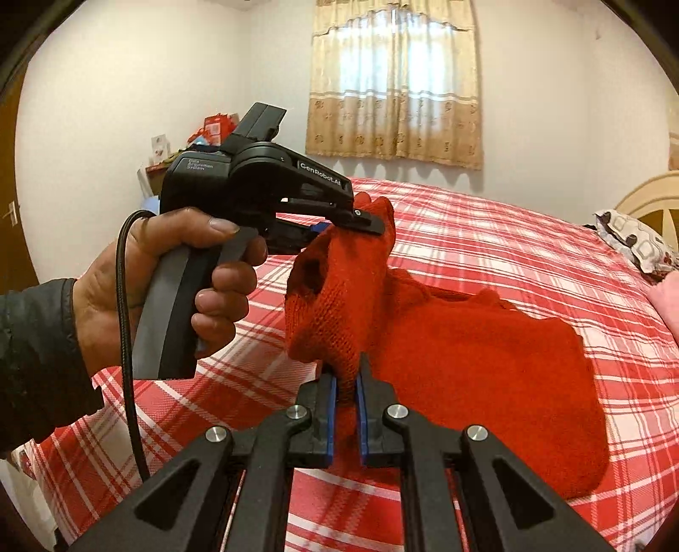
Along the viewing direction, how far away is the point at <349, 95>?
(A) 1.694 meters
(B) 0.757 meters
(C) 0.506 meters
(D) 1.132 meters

(A) 1.694 meters

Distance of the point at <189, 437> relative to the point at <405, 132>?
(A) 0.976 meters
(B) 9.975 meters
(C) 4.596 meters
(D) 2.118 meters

(D) 2.118 meters

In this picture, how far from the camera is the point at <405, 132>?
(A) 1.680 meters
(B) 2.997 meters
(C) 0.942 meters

(A) 1.680 meters

